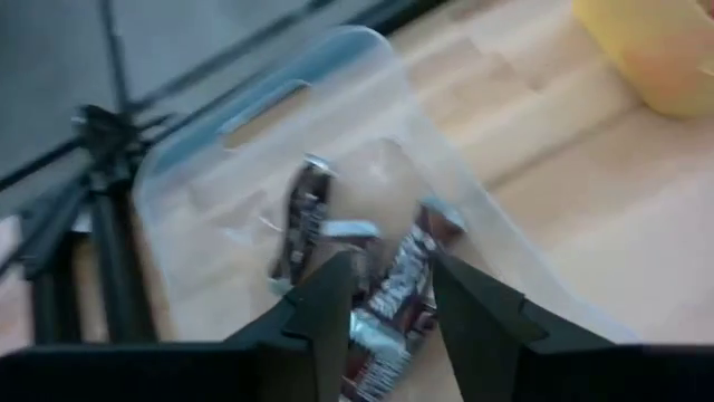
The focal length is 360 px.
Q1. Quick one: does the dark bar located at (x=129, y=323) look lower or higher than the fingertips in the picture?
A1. The dark bar located at (x=129, y=323) is lower in the picture.

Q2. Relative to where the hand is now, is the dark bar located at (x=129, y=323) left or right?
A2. The answer is left.

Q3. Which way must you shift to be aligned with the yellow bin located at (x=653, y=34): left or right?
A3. right

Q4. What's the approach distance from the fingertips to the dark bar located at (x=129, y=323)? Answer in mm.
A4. 86 millimetres from the fingertips.

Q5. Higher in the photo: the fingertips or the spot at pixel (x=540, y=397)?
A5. In the photo, the fingertips appear higher than the spot at pixel (x=540, y=397).

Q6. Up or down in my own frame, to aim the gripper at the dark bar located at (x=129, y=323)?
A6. Move down.

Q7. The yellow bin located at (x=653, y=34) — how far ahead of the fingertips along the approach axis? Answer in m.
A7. Roughly 0.100 metres.

